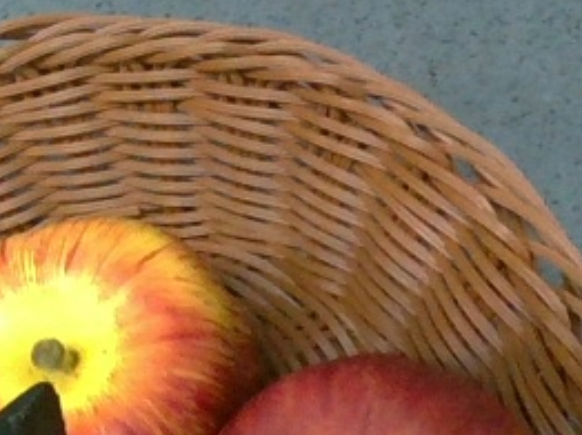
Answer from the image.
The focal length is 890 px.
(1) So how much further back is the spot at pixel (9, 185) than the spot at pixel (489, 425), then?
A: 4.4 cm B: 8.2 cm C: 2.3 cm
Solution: B
